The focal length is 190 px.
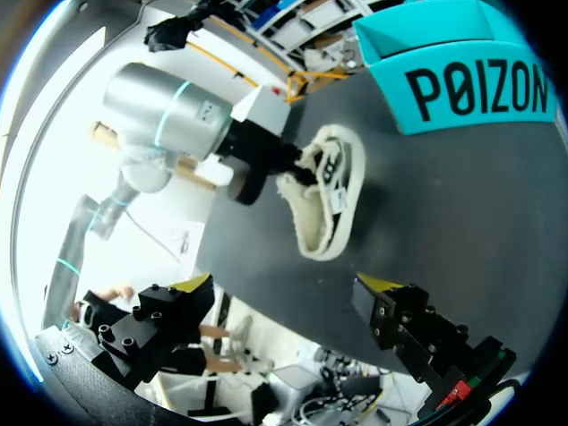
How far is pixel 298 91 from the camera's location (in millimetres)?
2014

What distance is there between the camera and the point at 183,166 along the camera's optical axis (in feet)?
4.39

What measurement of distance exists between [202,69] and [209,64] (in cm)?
11.7

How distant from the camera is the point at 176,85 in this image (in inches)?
6.44

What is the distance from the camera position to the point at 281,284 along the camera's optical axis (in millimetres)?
373

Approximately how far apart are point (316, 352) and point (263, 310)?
0.71 metres

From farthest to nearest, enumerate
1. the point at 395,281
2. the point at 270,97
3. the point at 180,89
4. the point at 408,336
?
1. the point at 270,97
2. the point at 395,281
3. the point at 180,89
4. the point at 408,336

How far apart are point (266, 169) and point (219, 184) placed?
24.44 inches

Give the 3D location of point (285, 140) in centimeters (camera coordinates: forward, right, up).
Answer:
(56.3, 0.4, 22.7)

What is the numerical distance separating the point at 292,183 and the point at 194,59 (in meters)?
2.20

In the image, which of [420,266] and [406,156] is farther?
[406,156]

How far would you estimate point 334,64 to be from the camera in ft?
5.95

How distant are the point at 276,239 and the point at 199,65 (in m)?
2.14

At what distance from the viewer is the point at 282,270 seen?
15.18 inches

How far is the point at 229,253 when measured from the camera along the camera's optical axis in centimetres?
57.2

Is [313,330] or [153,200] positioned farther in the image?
[153,200]

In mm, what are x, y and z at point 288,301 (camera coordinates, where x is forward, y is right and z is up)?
(345, 8, -173)

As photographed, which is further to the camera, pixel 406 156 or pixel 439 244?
pixel 406 156

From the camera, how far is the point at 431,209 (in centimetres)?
21.1

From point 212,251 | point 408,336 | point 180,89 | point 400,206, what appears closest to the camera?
point 408,336

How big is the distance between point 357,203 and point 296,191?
106 mm

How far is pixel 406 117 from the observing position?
234mm

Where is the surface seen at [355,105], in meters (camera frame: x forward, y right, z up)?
(0.391, 0.175, 0.265)
